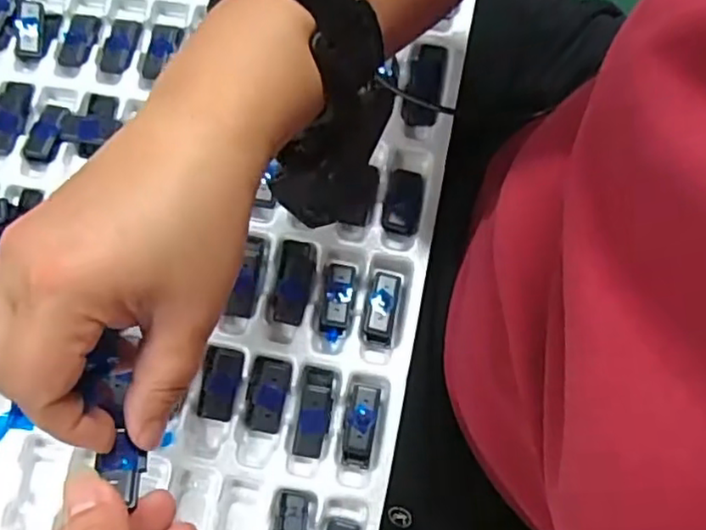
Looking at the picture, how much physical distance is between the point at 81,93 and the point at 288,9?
8.92 inches

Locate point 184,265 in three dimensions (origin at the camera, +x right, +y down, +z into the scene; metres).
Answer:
(-0.053, 0.001, 0.200)

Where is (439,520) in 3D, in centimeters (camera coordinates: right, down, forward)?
(4.9, 15.1, 36.9)

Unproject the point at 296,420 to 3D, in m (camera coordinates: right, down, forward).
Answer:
(-0.033, 0.087, 0.352)

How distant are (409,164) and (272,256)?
4.01 inches

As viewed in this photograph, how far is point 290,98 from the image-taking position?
0.228 m

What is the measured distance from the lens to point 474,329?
32.0cm

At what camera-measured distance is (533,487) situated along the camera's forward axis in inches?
10.64

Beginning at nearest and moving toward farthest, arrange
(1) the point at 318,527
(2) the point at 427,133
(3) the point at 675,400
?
(3) the point at 675,400 → (1) the point at 318,527 → (2) the point at 427,133

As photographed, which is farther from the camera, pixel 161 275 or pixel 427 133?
pixel 427 133

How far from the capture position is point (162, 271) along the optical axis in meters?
0.196

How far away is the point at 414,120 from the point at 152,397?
262 mm

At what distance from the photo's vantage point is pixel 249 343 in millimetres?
362

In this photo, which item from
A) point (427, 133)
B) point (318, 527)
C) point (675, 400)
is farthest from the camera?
point (427, 133)

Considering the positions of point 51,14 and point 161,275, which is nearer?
point 161,275

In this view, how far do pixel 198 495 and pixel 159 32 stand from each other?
286mm

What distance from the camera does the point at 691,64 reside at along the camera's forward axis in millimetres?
196

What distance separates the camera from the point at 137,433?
8.53 inches

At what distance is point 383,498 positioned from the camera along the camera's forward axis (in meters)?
0.343

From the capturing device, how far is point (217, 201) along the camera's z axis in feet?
0.689

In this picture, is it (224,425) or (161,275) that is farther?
(224,425)

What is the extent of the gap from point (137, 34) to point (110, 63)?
0.026m

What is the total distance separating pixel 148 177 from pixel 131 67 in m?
0.242
